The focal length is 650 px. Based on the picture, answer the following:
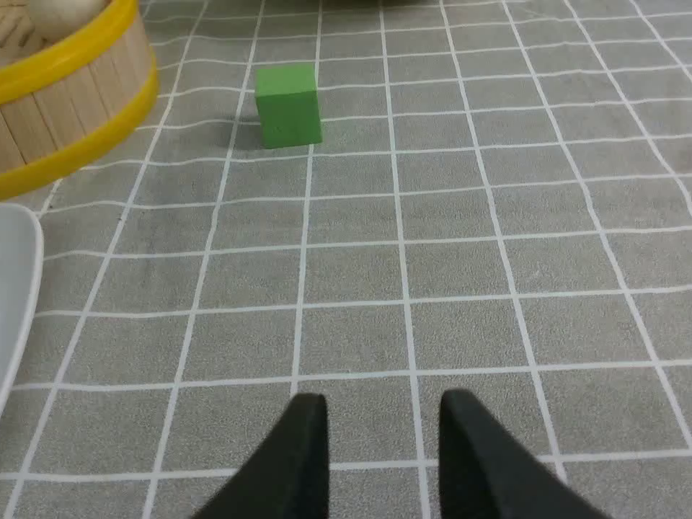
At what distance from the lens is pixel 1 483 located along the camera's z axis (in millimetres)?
242

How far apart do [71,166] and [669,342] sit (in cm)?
32.7

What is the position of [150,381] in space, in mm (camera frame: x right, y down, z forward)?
(-81, 51, 271)

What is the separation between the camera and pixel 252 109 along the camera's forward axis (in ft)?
1.397

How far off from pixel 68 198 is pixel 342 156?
155mm

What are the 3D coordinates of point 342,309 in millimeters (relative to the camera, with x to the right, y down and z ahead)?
(-1, 23, 293)

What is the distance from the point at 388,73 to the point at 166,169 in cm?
16.8

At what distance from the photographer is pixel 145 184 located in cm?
37.3

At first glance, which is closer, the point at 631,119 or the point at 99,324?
the point at 99,324

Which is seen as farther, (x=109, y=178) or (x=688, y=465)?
(x=109, y=178)

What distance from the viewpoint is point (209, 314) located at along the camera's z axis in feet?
0.972

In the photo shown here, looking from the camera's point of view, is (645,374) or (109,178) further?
(109,178)

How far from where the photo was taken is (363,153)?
38.1cm

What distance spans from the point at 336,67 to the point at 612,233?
0.767 feet

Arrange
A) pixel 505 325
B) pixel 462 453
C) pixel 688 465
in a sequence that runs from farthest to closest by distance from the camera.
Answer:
1. pixel 505 325
2. pixel 688 465
3. pixel 462 453

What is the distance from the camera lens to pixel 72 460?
9.71 inches

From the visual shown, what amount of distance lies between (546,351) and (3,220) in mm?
260

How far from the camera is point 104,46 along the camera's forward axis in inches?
14.88

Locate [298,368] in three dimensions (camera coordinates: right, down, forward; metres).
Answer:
(-0.020, 0.045, 0.270)

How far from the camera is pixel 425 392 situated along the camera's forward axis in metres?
0.257

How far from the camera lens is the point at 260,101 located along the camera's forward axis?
373 mm

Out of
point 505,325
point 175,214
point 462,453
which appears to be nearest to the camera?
point 462,453

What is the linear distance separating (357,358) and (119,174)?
0.197 meters
